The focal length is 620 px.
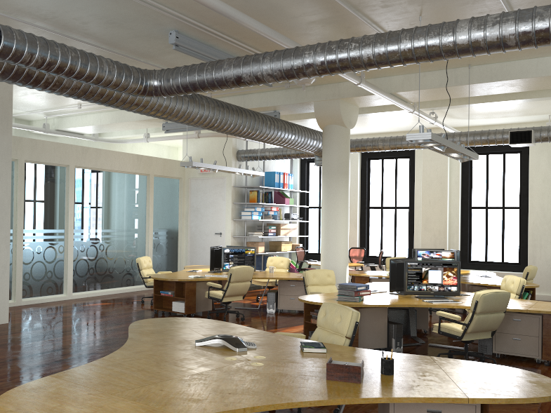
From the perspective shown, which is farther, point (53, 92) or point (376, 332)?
point (376, 332)

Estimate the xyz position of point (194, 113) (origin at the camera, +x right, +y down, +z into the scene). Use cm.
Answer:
(-123, -142, 942)

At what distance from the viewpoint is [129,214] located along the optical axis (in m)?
15.4

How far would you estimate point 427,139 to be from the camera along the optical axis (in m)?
8.31

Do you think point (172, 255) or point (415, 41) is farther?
point (172, 255)

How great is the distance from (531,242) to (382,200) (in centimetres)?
397

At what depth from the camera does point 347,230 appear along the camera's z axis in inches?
490

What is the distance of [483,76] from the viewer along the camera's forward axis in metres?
11.0

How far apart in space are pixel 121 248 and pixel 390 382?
38.1 ft

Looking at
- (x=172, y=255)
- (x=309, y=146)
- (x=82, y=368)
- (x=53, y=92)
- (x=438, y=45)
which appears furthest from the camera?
(x=172, y=255)

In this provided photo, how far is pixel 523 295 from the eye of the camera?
42.2 feet

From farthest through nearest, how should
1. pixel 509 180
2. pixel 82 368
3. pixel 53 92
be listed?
pixel 509 180 > pixel 53 92 > pixel 82 368

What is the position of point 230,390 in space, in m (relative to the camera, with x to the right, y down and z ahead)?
(-0.28, 1.17, 3.96)

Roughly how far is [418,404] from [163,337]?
227 cm

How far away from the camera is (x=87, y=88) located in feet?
24.2

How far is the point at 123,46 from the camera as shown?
9175 mm

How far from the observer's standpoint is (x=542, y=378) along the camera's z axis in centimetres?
486

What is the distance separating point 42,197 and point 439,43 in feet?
30.6

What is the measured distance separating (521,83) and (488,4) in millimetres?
3354

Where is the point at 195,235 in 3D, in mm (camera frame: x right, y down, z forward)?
(-2218, 820, 17261)

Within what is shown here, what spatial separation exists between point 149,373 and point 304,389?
42.0 inches

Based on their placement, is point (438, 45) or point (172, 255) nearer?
point (438, 45)

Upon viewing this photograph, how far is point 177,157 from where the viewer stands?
22.0 meters
